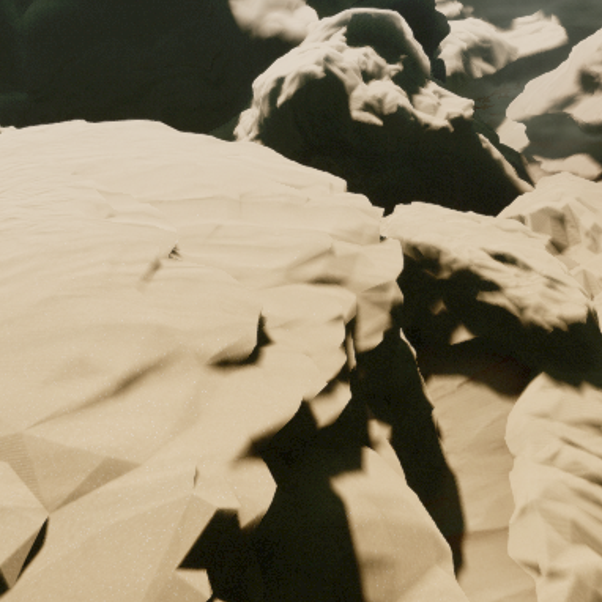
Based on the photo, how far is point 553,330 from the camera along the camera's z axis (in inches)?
447

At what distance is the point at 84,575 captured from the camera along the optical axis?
4.68 meters

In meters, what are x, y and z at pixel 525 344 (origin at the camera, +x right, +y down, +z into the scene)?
(5.43, 1.06, 11.50)

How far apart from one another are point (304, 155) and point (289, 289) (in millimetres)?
9954

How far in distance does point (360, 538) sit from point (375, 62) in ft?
57.2

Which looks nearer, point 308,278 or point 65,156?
point 308,278

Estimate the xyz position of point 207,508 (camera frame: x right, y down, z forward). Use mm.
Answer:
(-905, 2086, 5115)

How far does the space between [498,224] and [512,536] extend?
353 inches

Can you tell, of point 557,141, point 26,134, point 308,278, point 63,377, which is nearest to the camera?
point 63,377

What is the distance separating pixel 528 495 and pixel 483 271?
532 cm

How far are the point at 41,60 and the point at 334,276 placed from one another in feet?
72.2

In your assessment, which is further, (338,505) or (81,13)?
(81,13)

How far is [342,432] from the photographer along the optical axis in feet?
26.4

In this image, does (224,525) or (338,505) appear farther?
(338,505)

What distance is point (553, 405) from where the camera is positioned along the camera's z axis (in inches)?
415

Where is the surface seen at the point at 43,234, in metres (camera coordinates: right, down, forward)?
(-3.79, -0.98, 8.17)

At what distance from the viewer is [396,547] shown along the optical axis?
6.71 meters

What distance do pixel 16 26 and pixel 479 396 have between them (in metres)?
27.5

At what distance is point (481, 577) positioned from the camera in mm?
8447

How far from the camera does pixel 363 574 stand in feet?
20.8

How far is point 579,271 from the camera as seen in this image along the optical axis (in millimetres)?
13663

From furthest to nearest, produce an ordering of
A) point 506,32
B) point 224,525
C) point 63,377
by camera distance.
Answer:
point 506,32 > point 63,377 > point 224,525

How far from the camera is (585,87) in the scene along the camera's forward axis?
28823mm
